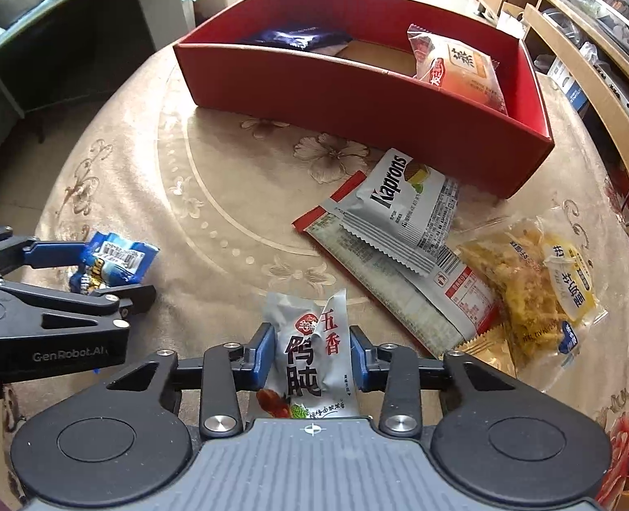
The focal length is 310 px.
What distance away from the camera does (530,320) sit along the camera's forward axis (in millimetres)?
139

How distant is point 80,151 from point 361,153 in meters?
0.28

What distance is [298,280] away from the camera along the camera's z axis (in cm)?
17.9

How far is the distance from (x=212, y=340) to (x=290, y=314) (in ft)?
0.19

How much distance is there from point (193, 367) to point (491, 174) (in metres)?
0.21

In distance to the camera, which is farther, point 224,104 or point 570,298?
point 224,104

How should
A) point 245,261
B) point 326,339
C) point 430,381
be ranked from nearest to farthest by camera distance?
point 430,381 < point 326,339 < point 245,261

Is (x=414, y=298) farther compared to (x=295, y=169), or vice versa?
(x=295, y=169)

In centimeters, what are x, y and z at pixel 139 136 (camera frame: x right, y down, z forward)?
(-16.0, -10.9, 23.1)

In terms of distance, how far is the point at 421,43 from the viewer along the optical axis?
19.9cm

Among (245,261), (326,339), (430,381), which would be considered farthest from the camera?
(245,261)

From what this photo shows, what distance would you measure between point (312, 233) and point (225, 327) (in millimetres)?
76

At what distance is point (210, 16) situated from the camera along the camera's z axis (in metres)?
0.62

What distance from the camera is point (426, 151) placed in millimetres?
195

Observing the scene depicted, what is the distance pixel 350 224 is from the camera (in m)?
0.17

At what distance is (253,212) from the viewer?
0.645 ft

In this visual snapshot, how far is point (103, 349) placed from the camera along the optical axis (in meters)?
0.10

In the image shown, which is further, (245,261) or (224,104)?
(224,104)

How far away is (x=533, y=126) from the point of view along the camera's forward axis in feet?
0.53

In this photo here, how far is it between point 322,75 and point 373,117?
0.145 feet

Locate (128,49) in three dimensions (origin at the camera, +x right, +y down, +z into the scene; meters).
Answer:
(-0.338, -0.379, 0.385)

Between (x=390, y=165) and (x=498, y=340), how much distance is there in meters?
0.13

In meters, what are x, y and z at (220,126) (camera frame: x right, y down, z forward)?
(-0.077, -0.107, 0.230)
